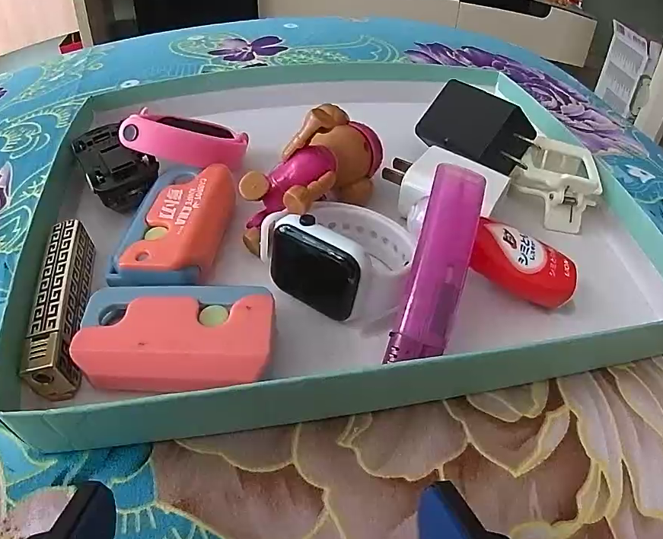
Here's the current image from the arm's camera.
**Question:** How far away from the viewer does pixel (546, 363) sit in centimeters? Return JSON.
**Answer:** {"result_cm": 15.4}

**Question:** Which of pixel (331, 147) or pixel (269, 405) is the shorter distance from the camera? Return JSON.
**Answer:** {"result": "pixel (269, 405)"}

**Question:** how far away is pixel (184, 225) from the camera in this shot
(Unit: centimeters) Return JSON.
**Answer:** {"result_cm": 17.9}

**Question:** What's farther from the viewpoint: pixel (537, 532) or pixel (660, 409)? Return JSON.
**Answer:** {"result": "pixel (660, 409)"}

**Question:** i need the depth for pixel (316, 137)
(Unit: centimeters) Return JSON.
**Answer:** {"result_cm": 20.5}

